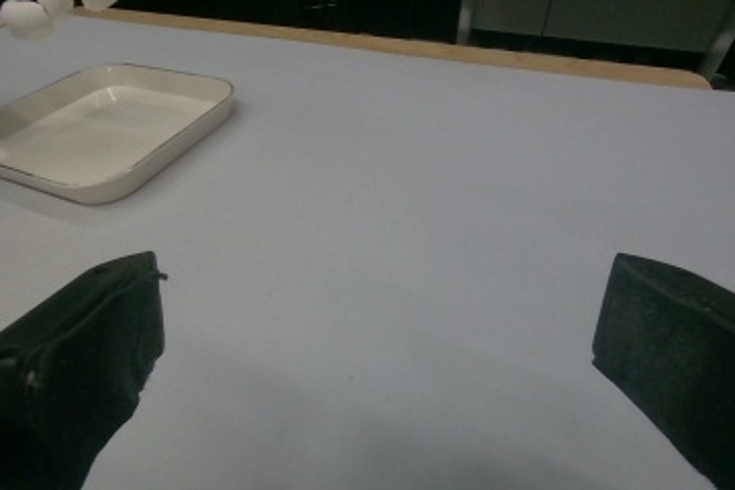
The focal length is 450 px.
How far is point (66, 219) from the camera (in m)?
0.248
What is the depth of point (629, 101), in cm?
32.7
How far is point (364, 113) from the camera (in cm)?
32.7
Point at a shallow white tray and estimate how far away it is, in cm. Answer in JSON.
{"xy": [88, 137], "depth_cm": 31.4}
